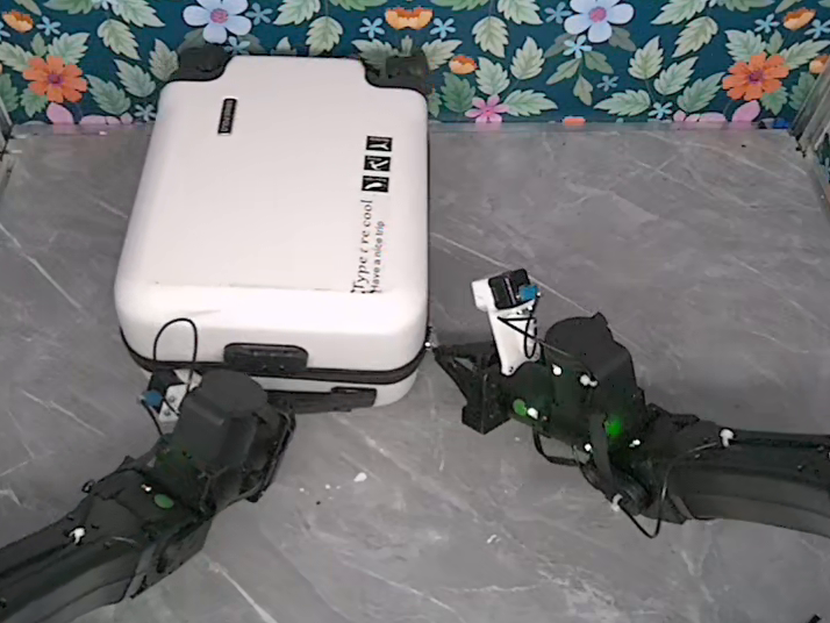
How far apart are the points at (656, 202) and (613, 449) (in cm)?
51.5
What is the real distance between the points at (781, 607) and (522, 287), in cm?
41.5
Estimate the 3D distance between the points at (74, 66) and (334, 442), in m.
0.631
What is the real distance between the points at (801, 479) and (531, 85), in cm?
76.0
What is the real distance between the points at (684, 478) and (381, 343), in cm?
29.7
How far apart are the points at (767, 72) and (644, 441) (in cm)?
70.4
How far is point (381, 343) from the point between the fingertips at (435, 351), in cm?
8.4
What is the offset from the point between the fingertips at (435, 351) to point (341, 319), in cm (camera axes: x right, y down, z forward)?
-9.5, -4.4, -7.9
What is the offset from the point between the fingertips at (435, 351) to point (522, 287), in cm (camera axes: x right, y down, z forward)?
7.0, -7.5, -10.3
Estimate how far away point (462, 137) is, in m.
1.217
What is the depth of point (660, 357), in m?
0.996
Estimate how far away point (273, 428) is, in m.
0.709
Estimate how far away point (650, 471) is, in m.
0.651
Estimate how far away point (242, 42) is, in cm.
114.4
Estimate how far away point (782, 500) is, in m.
0.548
